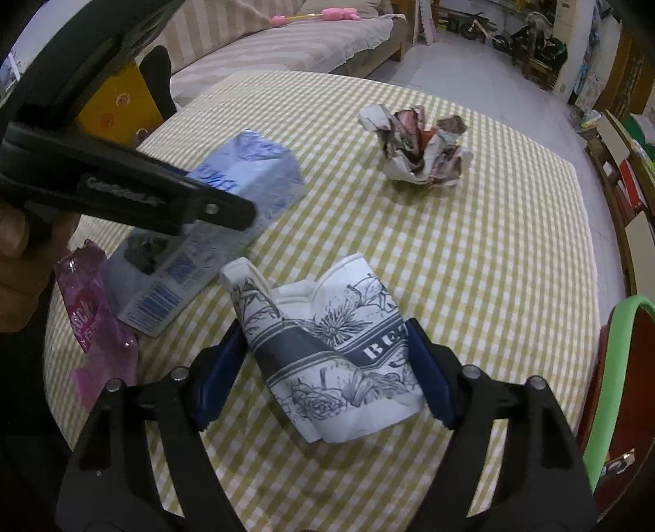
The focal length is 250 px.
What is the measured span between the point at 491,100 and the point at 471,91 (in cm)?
14.5

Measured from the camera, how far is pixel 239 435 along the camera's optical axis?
4.03 inches

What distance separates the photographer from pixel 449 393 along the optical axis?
0.06m

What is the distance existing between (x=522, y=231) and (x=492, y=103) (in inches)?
60.45

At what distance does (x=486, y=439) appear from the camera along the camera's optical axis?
4.1 centimetres

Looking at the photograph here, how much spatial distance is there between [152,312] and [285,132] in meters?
0.19

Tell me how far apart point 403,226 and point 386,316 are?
0.07 m

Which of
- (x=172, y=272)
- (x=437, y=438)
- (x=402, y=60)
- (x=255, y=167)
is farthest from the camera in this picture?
(x=402, y=60)

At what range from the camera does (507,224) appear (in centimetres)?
15.4

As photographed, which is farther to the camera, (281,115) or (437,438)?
(281,115)

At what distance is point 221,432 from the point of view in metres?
0.10

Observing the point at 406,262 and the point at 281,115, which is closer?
the point at 406,262

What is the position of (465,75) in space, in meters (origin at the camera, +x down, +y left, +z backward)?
(-1.330, -1.015, -1.262)

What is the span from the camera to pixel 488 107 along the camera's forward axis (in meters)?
1.02

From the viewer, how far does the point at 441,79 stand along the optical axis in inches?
46.48

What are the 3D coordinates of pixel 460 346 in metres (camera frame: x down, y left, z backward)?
(0.049, -0.074, -0.119)

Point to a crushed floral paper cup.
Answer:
[332, 352]

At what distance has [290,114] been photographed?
23.1 centimetres
